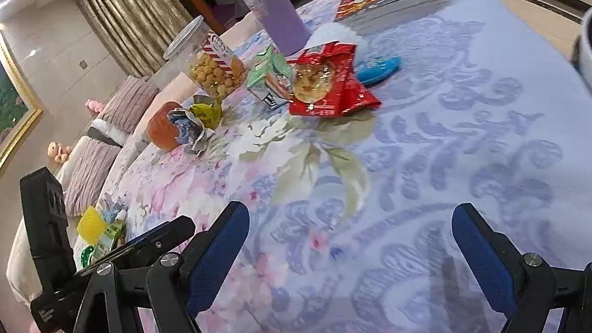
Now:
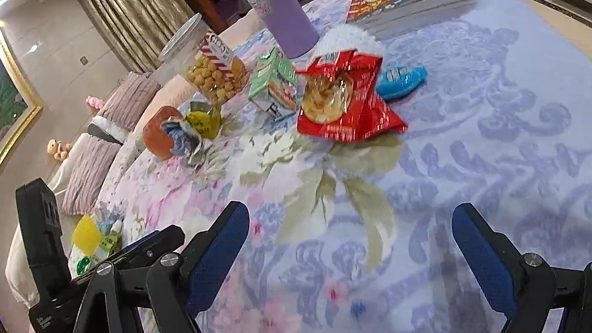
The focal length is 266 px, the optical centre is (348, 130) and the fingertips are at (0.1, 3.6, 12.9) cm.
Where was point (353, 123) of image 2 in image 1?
[334, 101]
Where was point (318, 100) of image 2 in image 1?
[306, 84]
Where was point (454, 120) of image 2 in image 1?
[420, 96]
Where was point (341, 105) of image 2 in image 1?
[325, 88]
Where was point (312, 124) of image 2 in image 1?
[301, 104]
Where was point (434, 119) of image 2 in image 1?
[404, 97]
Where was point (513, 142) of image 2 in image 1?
[469, 111]
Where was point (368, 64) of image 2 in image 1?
[346, 51]
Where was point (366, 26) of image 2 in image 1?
[350, 23]
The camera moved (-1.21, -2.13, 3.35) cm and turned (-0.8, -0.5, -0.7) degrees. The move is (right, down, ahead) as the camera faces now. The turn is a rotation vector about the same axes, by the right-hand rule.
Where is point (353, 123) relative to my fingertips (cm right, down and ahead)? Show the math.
In image 1: (334, 101)
Lens distortion: small
Corrected for the turn = (334, 101) rotated by (0.8, 0.5, 0.7) degrees = (337, 97)
Shift in y = 97 - 123 = -26 px
Pixels from centre = 97 - 130 = -33 px
Depth = (focal length * move down - pixels from centre * move ahead) / shift = (266 * (-2.13) - (-33) * 3.35) / (-26) = (-566.58 - (-110.55)) / (-26) = -456.03 / (-26) = 17.5 cm
Right of the camera = (x - centre x) * depth / focal length = (353 - 348) * 17.5 / 266 = 0.3 cm
Down from the camera = (y - centre y) * depth / focal length = (123 - 130) * 17.5 / 266 = -0.5 cm
From the fingertips = (right, down, depth) - fingertips = (0.3, -0.5, 17.5) - (0.1, 3.6, 12.9) = (0.2, -4.1, 4.6) cm
Between the fingers? no
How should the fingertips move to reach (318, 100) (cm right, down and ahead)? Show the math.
In image 1: (306, 84)
Lens distortion: small
Corrected for the turn = (306, 84) rotated by (0.8, 0.5, 0.7) degrees = (309, 80)
Shift in y = 80 - 100 = -20 px
Pixels from centre = 80 - 130 = -50 px
Depth = (focal length * move down - pixels from centre * move ahead) / shift = (266 * (-2.13) - (-50) * 3.35) / (-20) = (-566.58 - (-167.5)) / (-20) = -399.08 / (-20) = 20.0 cm
Right of the camera = (x - centre x) * depth / focal length = (318 - 348) * 20.0 / 266 = -2.3 cm
Down from the camera = (y - centre y) * depth / focal length = (100 - 130) * 20.0 / 266 = -2.3 cm
From the fingertips = (right, down, depth) - fingertips = (-2.3, -2.3, 20.0) - (0.1, 3.6, 12.9) = (-2.4, -5.9, 7.1) cm
Between the fingers? no
